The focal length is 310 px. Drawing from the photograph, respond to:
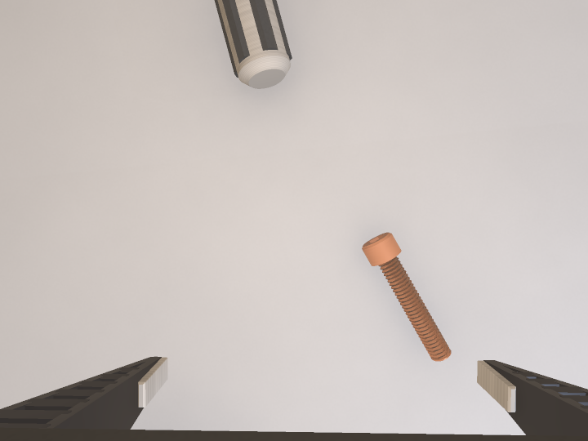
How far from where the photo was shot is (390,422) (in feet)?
0.403

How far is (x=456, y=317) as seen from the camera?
12.2 centimetres

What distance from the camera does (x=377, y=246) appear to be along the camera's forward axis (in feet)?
0.364

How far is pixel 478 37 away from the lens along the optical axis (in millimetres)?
123

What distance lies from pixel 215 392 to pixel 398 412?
0.073m

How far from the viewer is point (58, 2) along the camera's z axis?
4.94 inches

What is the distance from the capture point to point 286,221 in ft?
0.406

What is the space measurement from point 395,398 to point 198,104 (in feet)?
0.459

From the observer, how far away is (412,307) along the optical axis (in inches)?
4.47

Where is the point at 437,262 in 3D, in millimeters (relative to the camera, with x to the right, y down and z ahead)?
(56, 17, 123)

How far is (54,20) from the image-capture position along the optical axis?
4.94 inches

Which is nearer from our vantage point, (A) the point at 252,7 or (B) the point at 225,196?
(A) the point at 252,7

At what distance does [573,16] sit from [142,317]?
207mm

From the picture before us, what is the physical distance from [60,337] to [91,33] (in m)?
0.122

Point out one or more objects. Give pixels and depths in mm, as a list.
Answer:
- bolt [406,293]: 114 mm

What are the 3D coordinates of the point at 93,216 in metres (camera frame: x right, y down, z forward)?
(-0.080, -0.001, 0.125)

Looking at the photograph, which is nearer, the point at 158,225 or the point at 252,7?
the point at 252,7
